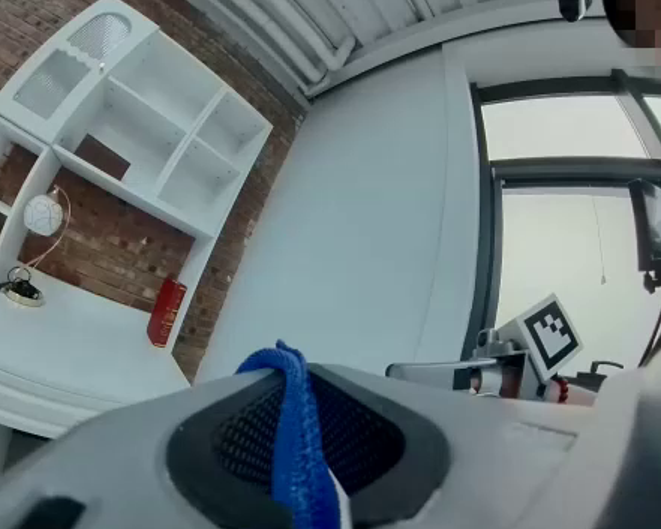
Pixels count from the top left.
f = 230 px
Can you tell how far pixel [125, 182] is from the camera? Use a full sentence.
Pixel [125, 182] appears at a camera distance of 27.5 in.
For this image, determine the depth of pixel [314, 71]. Use a full sentence.
Pixel [314, 71] sits 47.9 in from the camera.
Is pixel [486, 286] at less than 40 in from the camera? (Y/N)
Y
